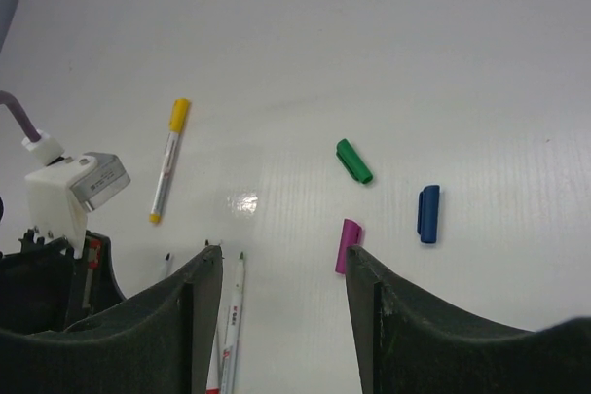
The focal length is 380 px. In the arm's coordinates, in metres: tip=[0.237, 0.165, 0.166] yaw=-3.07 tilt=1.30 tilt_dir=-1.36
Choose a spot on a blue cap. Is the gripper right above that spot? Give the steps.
Blue cap: at (428, 213)
Going straight down, the gripper lands at: (378, 303)
Error right in the picture ≈ 0.044 m
Error up in the picture ≈ 0.058 m
Picture right, in the arm's axes = (cos(yaw), sin(yaw)) = (cos(-3.07), sin(-3.07)) = (-0.997, -0.072)
Picture up, in the arm's axes = (-sin(yaw), cos(yaw)) = (0.072, -0.997)
Move = error right × picture right + error up × picture up = 0.044 × (-0.997, -0.072) + 0.058 × (0.072, -0.997) = (-0.040, -0.061) m
Goal = tip + move = (0.237, 0.165) + (-0.040, -0.061) = (0.197, 0.104) m
Distance to move = √((-0.040)² + (-0.061)²) = 0.073 m
Lined up (within 0.02 m)? 0.073 ≥ 0.02, so no
